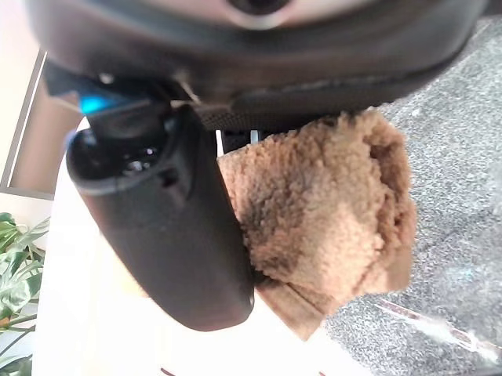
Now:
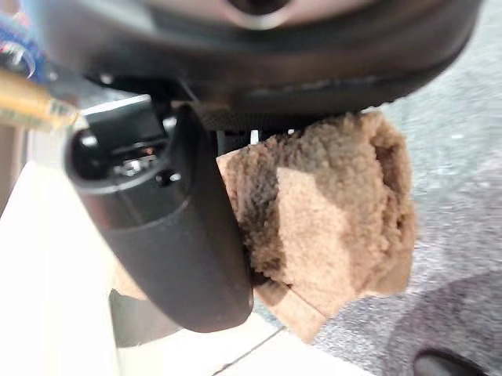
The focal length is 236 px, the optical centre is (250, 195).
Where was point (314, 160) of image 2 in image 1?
moved
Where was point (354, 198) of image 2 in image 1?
moved
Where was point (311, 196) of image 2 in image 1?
moved
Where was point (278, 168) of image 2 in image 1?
moved
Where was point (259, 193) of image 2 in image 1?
moved
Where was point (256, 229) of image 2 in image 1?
moved
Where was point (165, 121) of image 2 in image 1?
moved
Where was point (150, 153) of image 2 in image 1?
moved
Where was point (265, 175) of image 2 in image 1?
moved
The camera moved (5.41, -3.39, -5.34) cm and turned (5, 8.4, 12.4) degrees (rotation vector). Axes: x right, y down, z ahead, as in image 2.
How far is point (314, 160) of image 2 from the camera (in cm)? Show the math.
Same point in image 1: it moved, so can't triangulate
Estimated depth ≈ 6.4 cm
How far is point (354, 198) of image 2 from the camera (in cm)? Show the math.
Same point in image 1: it moved, so can't triangulate
Estimated depth ≈ 6.2 cm
